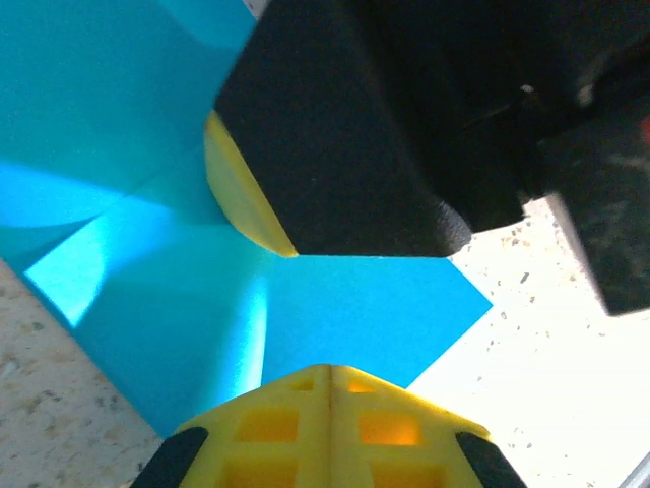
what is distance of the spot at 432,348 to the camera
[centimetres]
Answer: 13.7 cm
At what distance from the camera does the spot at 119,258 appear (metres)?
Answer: 0.108 m
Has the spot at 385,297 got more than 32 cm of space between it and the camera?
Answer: no
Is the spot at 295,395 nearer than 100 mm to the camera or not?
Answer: yes
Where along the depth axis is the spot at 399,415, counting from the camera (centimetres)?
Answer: 7.0 cm
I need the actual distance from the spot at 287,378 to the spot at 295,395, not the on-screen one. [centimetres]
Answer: 0.7 cm
